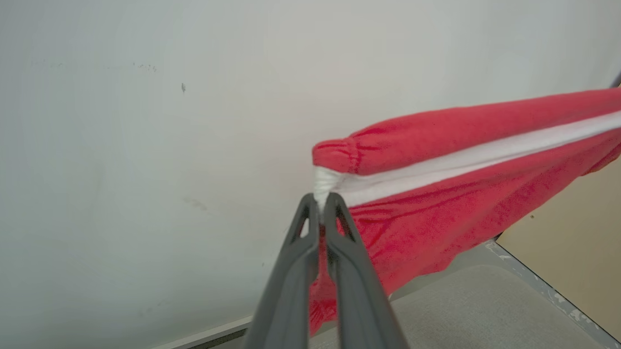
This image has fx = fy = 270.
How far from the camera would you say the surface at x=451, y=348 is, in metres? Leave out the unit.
0.369
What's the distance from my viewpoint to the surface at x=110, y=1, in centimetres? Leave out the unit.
22.5
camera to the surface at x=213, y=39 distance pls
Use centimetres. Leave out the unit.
27.4
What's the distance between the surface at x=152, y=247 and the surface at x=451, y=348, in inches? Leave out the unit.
17.5
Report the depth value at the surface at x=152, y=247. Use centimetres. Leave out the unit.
37.3
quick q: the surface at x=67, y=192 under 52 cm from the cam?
yes
